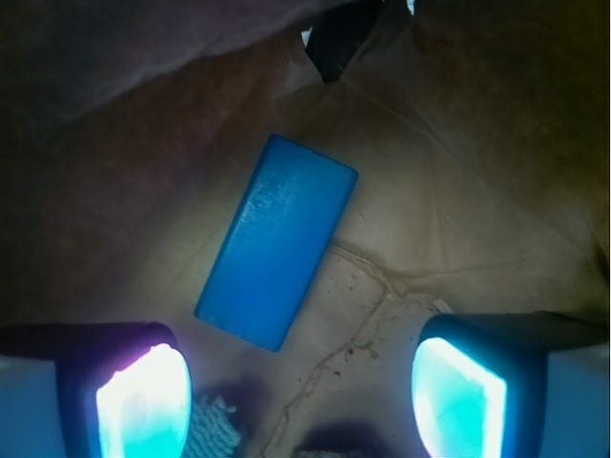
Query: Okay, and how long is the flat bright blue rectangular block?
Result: 0.061 m
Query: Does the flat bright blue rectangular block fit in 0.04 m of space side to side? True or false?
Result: true
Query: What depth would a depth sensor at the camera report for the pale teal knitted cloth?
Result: 0.104 m
